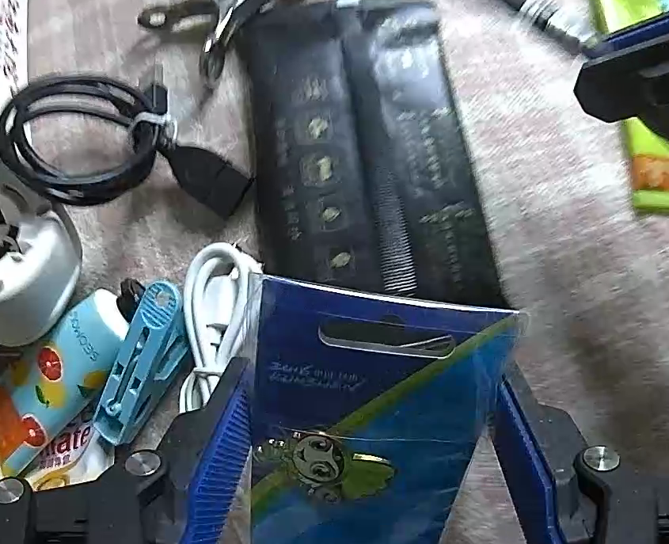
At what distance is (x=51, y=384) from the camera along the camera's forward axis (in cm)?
13.9

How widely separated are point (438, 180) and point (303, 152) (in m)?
0.046

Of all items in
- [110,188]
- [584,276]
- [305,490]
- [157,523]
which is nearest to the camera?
[157,523]

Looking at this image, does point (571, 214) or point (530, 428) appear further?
point (571, 214)

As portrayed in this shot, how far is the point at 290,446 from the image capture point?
0.107 metres

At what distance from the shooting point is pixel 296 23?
170 mm

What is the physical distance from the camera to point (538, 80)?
0.588 ft

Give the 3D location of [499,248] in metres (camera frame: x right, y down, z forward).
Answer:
(0.059, -0.008, 0.169)

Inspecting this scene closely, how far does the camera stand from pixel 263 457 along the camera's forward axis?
0.109 m

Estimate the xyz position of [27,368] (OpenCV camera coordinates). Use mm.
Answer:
(-105, 34, 140)

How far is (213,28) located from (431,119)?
0.091 metres

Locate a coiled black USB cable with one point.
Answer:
[88,138]

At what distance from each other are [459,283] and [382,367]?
0.065 m

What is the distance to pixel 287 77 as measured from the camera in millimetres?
164

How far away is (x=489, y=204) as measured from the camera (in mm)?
171

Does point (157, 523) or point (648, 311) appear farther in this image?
point (648, 311)

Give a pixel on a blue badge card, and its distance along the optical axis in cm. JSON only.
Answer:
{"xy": [381, 462], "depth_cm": 10.6}

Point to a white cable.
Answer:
[214,288]

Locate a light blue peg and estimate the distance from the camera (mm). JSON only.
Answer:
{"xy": [143, 359], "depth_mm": 137}

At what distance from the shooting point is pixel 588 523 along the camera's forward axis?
0.064 meters

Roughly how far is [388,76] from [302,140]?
39mm
